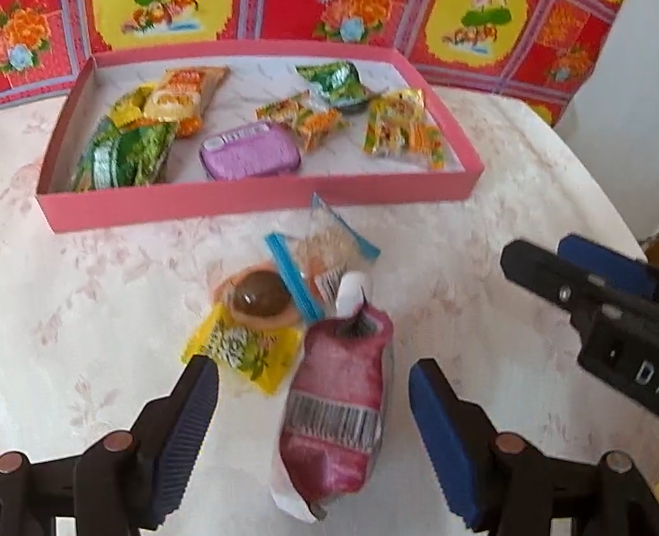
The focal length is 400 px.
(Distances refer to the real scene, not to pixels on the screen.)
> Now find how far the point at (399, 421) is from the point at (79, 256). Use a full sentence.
The point at (399, 421) lies at a distance from the point at (79, 256) of about 206 millimeters.
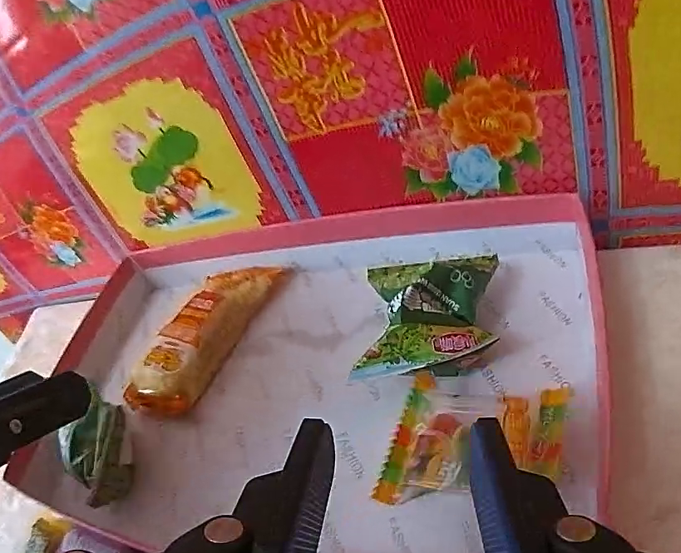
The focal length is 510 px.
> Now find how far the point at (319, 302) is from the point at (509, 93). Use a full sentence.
The point at (319, 302) lies at a distance from the point at (509, 93) of about 138 millimeters.
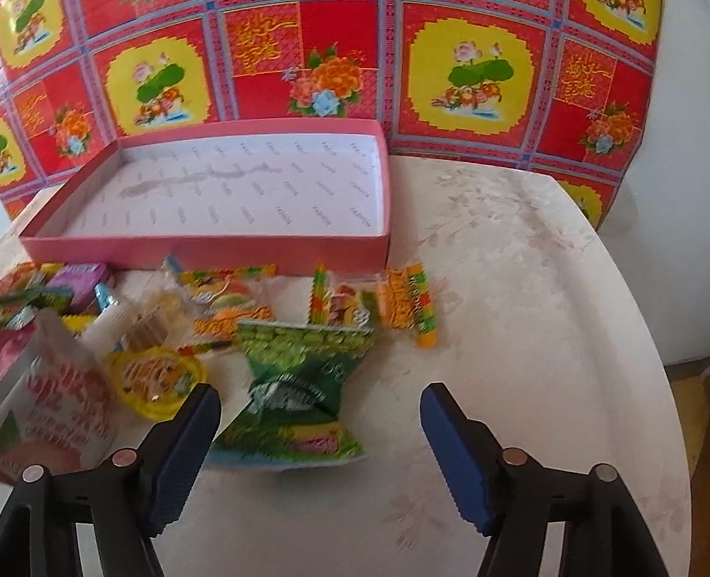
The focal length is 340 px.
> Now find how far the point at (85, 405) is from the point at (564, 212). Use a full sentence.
The point at (85, 405) lies at a distance from the point at (564, 212) of about 345 millimeters.
